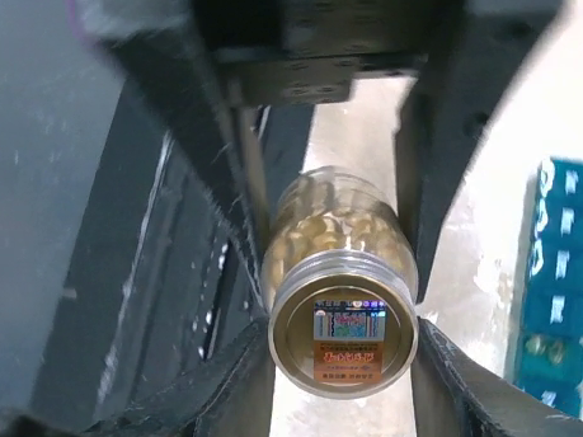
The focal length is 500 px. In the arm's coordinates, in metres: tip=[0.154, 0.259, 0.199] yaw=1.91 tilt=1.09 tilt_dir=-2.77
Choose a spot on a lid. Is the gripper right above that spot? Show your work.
Lid: pixel (343, 324)
Going straight down, the gripper lands at: (344, 329)
Error right in the image ≈ 0.001 m
Error up in the image ≈ 0.000 m
Image right, in the arm's axes = (cos(yaw), sin(yaw)) = (cos(1.91), sin(1.91)) = (-0.333, 0.943)
Image up, in the arm's axes = (-sin(yaw), cos(yaw)) = (-0.943, -0.333)
Move = error right × image right + error up × image up = 0.001 × (-0.333, 0.943) + 0.000 × (-0.943, -0.333) = (0.000, 0.001) m
Target = tip + move = (0.154, 0.259) + (0.000, 0.001) = (0.154, 0.260) m
Distance to move = √(0.000² + 0.001²) = 0.001 m
Lined up (within 0.02 m)? 0.001 < 0.02, so yes
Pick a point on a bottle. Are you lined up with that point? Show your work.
Bottle: pixel (341, 273)
Going straight down, the gripper lands at: (344, 329)
Error right in the image ≈ 0.001 m
Error up in the image ≈ 0.012 m
Image right, in the arm's axes = (cos(yaw), sin(yaw)) = (cos(1.91), sin(1.91)) = (-0.333, 0.943)
Image up, in the arm's axes = (-sin(yaw), cos(yaw)) = (-0.943, -0.333)
Move = error right × image right + error up × image up = 0.001 × (-0.333, 0.943) + 0.012 × (-0.943, -0.333) = (-0.012, -0.003) m
Target = tip + move = (0.154, 0.259) + (-0.012, -0.003) = (0.142, 0.256) m
Distance to move = √((-0.012)² + (-0.003)²) = 0.012 m
Lined up (within 0.02 m)? 0.012 < 0.02, so yes
